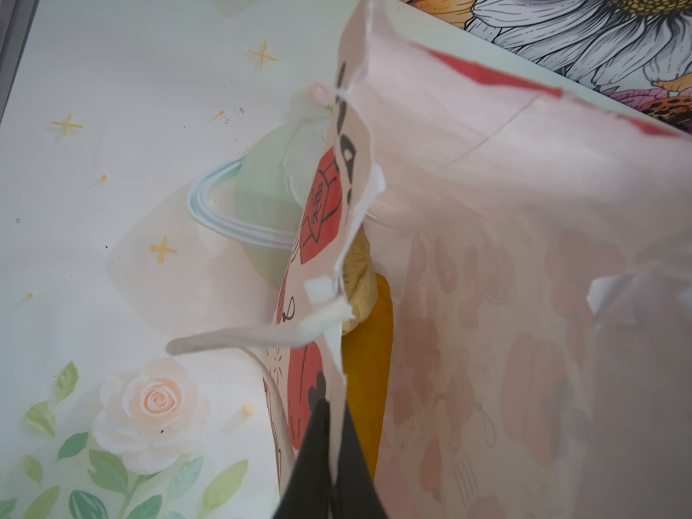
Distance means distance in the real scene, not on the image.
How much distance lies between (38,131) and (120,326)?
0.599 feet

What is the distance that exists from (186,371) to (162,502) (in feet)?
0.373

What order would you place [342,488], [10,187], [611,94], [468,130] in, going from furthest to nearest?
[611,94] → [10,187] → [468,130] → [342,488]

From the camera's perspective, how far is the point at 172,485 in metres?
0.274

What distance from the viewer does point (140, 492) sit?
0.875ft

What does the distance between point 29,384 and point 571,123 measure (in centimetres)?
39.8

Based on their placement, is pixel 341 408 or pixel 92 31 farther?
pixel 92 31

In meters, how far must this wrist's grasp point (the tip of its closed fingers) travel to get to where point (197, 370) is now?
0.239

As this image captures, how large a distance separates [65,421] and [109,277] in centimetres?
12.3

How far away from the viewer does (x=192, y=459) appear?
279mm

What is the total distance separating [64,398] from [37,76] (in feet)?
0.905

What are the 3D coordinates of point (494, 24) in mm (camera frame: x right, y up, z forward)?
(185, 276, 365)

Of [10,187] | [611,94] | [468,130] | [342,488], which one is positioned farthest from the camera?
[611,94]

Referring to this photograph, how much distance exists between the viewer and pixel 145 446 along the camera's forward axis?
26.8 centimetres

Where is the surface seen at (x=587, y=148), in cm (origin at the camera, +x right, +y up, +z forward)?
(6.6, 2.8, 8.2)

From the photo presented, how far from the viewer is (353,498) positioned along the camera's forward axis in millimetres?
60

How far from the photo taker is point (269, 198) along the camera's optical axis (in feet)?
0.991

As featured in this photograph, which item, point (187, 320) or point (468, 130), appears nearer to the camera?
point (468, 130)

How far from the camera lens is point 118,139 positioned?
10.46 inches

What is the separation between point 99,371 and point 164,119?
231 mm

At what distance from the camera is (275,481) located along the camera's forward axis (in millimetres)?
300

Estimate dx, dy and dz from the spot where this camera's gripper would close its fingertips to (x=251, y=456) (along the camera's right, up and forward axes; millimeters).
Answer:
(-92, -138, 197)

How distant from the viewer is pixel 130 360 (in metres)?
0.266

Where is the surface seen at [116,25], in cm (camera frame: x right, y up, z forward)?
(-22.4, 21.4, 26.7)

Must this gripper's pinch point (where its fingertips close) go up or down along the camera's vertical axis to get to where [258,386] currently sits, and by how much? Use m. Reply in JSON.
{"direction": "down", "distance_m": 0.073}

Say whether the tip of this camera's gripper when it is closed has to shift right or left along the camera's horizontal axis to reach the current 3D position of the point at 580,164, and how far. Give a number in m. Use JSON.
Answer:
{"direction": "right", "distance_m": 0.072}

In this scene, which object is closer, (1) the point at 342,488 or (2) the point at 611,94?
(1) the point at 342,488
